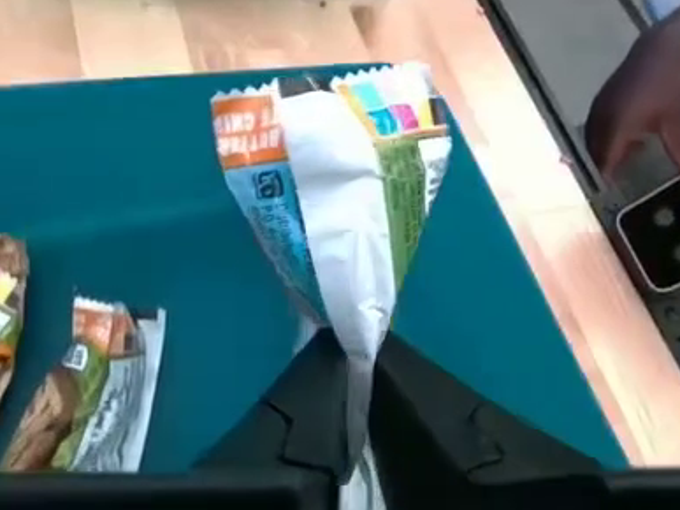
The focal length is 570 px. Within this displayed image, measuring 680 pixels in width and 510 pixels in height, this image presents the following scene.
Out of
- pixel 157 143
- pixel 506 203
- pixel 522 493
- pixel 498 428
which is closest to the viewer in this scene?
pixel 522 493

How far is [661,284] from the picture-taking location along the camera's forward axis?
270mm

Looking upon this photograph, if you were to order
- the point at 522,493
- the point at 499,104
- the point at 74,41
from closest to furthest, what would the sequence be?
1. the point at 522,493
2. the point at 74,41
3. the point at 499,104

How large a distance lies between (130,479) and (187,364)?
6.38 inches

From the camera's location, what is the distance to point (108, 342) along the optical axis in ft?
0.520

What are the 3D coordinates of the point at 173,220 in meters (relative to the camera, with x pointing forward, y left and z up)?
(0.211, 0.063, 0.013)

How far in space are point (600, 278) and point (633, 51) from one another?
1.664 ft

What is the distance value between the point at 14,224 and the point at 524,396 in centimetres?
17.3

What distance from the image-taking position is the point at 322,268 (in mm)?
94

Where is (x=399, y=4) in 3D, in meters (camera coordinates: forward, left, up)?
(0.321, -0.033, 0.141)

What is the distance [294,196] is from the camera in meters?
0.093

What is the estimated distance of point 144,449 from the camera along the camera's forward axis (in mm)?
175

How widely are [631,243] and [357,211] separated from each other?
231 millimetres

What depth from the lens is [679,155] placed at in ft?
2.125

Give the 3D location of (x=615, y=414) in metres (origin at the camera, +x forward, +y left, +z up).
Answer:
(0.246, -0.114, -0.066)

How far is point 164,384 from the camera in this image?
0.185 meters

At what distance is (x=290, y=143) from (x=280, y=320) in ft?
0.418

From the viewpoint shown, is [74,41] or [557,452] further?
[74,41]

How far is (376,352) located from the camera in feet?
0.307

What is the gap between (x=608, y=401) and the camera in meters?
0.248

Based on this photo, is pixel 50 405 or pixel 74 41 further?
pixel 74 41

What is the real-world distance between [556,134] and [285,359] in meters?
0.204

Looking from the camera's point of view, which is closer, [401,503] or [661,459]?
[401,503]
